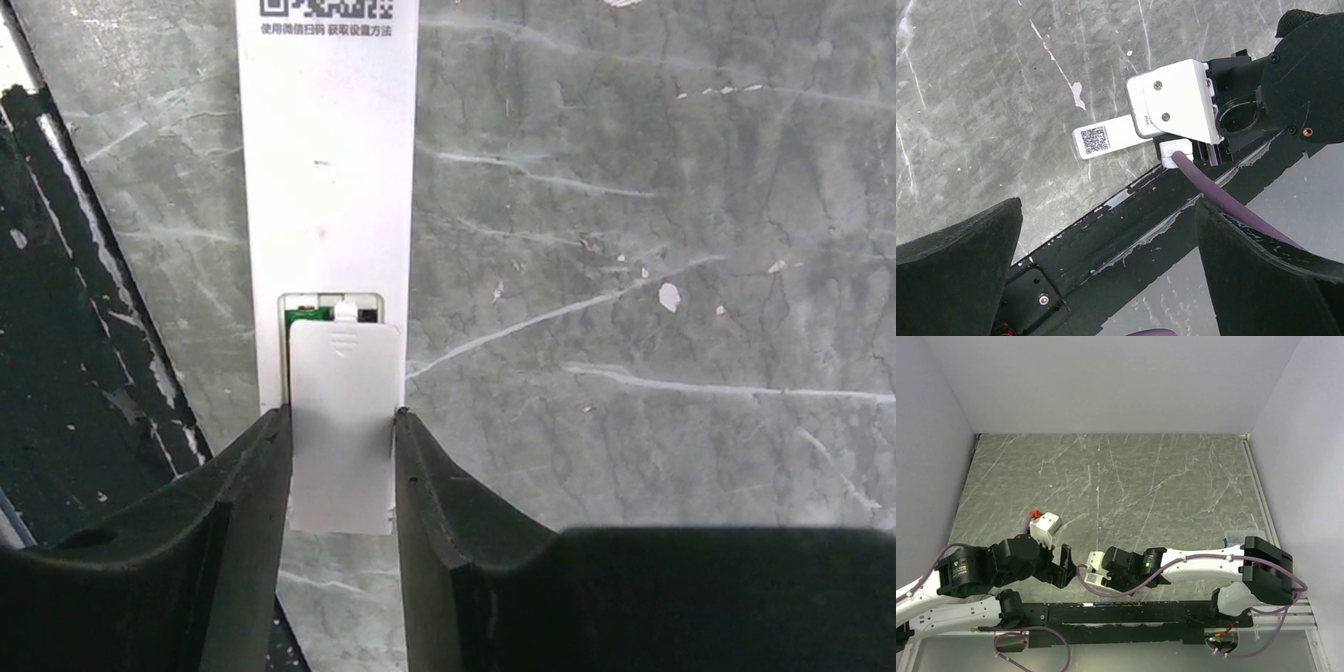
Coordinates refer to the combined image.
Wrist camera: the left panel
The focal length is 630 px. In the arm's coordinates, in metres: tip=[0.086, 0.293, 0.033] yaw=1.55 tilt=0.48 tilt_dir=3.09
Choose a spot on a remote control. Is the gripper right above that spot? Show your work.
Remote control: pixel (326, 175)
Going straight down, the gripper lands at: (340, 416)
Error right in the image ≈ -0.002 m
Error up in the image ≈ 0.057 m
Image right, in the arm's axes = (cos(yaw), sin(yaw)) = (cos(1.55), sin(1.55)) = (0.021, 1.000)
Image up, in the arm's axes = (-sin(yaw), cos(yaw)) = (-1.000, 0.021)
Move = error right * image right + error up * image up = -0.002 * (0.021, 1.000) + 0.057 * (-1.000, 0.021) = (-0.057, -0.001) m
Target = tip + move = (0.086, 0.293) + (-0.057, -0.001) = (0.029, 0.292) m
Length of the move = sqrt((-0.057)^2 + (-0.001)^2) = 0.057 m
Lined up (within 0.02 m)? 0.057 >= 0.02, so no
